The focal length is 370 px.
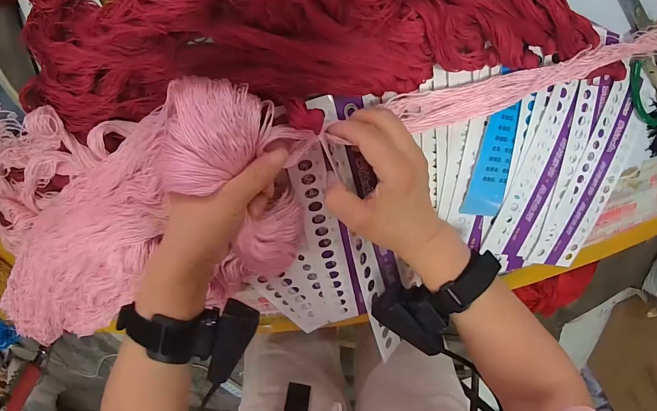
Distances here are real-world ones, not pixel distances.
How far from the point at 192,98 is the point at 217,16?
0.213ft

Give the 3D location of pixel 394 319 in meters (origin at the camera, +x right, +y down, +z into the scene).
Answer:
(0.053, 0.092, 0.280)

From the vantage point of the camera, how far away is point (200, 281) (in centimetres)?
24.4

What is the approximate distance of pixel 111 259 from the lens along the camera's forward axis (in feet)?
0.988

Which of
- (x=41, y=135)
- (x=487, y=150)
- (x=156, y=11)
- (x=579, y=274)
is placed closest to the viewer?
(x=156, y=11)

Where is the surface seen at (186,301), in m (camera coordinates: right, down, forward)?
(-0.099, 0.070, 0.239)

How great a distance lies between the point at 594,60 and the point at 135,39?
0.367m

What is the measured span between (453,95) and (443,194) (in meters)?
0.094

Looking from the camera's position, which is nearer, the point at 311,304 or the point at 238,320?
the point at 238,320

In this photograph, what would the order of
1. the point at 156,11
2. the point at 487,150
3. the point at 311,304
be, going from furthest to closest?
the point at 311,304
the point at 487,150
the point at 156,11

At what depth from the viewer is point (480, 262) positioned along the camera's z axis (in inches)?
10.60

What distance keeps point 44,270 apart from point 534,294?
2.521 ft

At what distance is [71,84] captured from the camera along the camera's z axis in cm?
22.4

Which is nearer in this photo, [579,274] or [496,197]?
[496,197]

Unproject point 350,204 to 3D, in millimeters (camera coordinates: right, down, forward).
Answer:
(15, -1, 255)

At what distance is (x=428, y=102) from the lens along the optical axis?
0.854ft

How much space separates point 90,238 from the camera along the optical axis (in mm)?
295

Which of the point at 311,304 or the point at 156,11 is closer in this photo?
the point at 156,11

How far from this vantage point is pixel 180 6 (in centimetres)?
19.2

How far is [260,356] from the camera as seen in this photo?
0.518 m

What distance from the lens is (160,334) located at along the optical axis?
22.5cm

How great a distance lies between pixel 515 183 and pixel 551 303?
449 millimetres

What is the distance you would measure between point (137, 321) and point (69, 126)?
0.172 m
